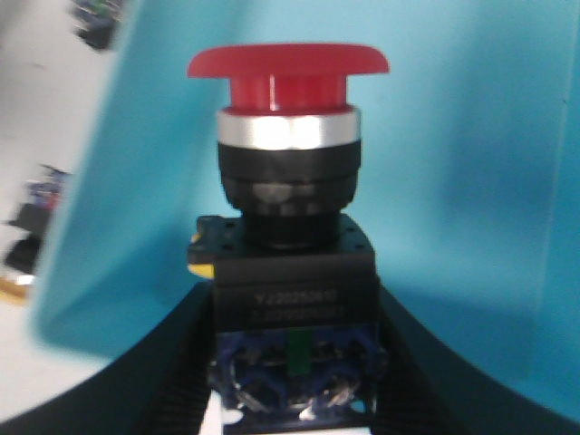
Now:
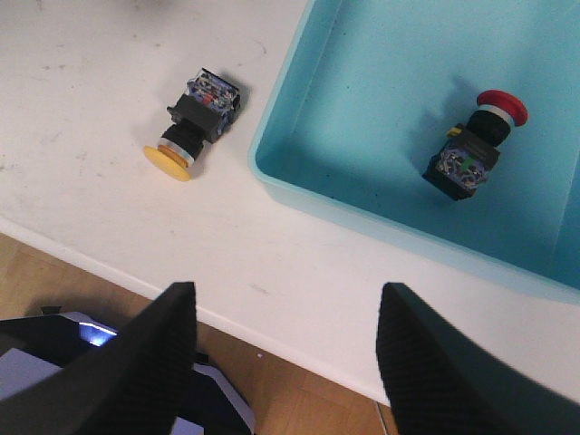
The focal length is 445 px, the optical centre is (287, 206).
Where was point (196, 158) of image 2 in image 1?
hidden
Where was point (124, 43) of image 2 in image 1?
out of view
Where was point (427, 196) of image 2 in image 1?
hidden
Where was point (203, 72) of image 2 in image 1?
[49, 171]
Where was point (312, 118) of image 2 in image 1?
[199, 197]
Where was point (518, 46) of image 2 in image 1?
[451, 54]
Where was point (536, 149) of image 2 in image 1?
[492, 187]
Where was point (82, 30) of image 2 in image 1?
out of view
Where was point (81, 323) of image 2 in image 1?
hidden
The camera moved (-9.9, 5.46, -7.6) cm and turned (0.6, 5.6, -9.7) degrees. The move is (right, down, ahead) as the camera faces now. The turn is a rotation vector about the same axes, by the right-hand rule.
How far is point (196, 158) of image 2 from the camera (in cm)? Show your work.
Match in image 1: hidden, so can't triangulate
Depth by eye ≈ 32.8 cm
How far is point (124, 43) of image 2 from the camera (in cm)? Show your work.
Match in image 1: out of view, so can't triangulate
Depth by eye ≈ 35.4 cm
